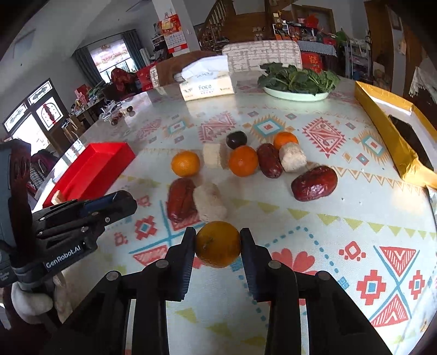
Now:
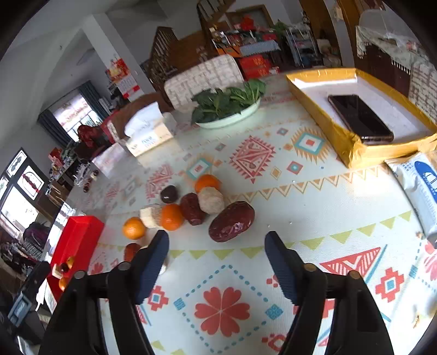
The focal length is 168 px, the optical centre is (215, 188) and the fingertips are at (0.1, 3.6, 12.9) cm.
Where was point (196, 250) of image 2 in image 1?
[267, 204]
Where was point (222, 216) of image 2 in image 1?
[311, 175]
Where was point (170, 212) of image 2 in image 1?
[249, 154]
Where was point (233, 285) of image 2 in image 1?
[307, 250]
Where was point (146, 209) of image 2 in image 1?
[214, 145]
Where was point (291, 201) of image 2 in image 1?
[361, 185]
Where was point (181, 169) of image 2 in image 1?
[247, 122]
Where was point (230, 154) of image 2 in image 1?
[302, 125]
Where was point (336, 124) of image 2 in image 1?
[401, 138]
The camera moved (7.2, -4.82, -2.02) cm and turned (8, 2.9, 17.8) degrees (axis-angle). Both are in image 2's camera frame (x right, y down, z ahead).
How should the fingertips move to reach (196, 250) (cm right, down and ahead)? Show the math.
Match in image 1: (267, 204)
Lens distortion: small
Corrected for the turn = (267, 204) rotated by (-8, -2.9, -17.8) degrees = (265, 212)
Parallax in x = 265 - 196 = 69 px
Pixels from centre = 265 - 215 = 50 px
Depth = (focal length * move right - pixels from centre * move ahead) / parallax = (168 * 7.2 - 50 * (-2.02)) / 69 = (1209.6 - (-101)) / 69 = 1310.6 / 69 = 19.0 cm
Right of the camera ≈ -2.3 cm
Down from the camera ≈ 7.4 cm
Offset = (right, down, depth) - fingertips = (-2.3, 7.4, 19.0) - (0.1, 3.6, 12.9) = (-2.4, 3.8, 6.1) cm
Between the fingers? no
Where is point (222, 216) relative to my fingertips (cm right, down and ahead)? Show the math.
Match in image 1: (311, 175)
Lens distortion: too large to triangulate
Depth ≈ 16.6 cm
Right of the camera = (x - centre x) * depth / focal length = (222 - 215) * 16.6 / 168 = 0.7 cm
Down from the camera = (y - centre y) * depth / focal length = (216 - 188) * 16.6 / 168 = 2.8 cm
Offset = (right, down, depth) - fingertips = (0.7, 2.8, 16.6) - (0.1, 3.6, 12.9) = (0.6, -0.8, 3.7) cm
Between the fingers? no
